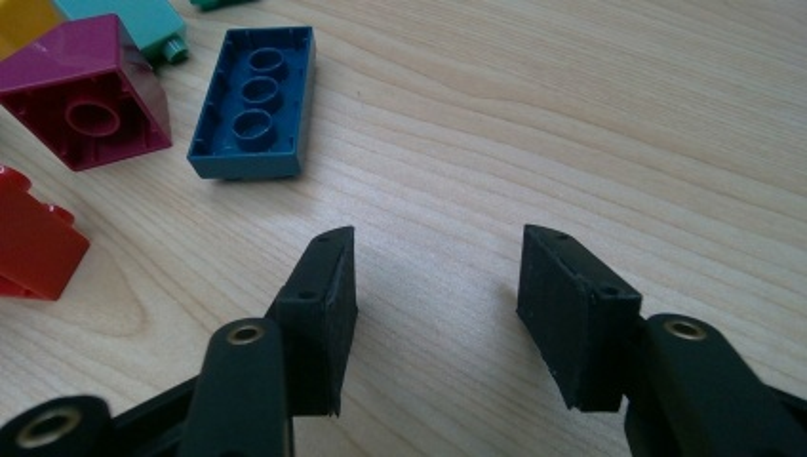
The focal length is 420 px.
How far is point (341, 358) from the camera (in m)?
0.077
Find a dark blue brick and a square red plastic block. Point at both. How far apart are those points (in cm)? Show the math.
Dark blue brick: pixel (248, 147), depth ≈ 12.5 cm
Square red plastic block: pixel (82, 92), depth ≈ 11.6 cm
Difference in the image plane ≈ 4.6 cm
Depth difference = 12.5 − 11.6 = 0.9 cm
Total distance = √(difference in the image plane² + depth difference²) = √(4.6² + 0.9²) = 4.7 cm
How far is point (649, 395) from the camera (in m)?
0.061
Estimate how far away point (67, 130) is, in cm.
12.7
